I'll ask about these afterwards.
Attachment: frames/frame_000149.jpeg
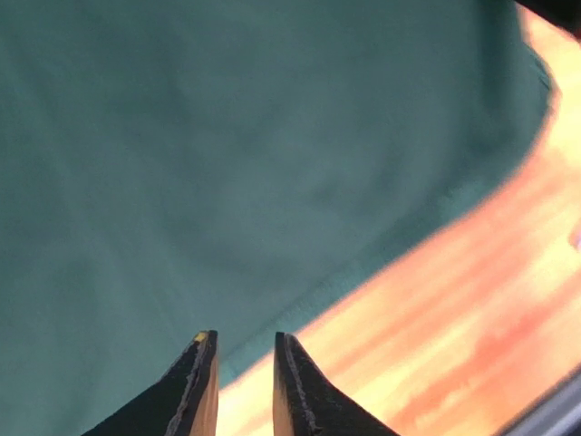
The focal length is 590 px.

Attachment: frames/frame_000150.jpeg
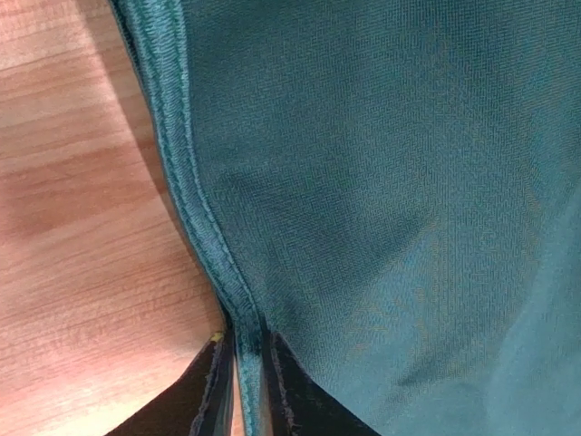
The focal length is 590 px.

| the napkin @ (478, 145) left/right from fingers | Right by 2.2 inches. |
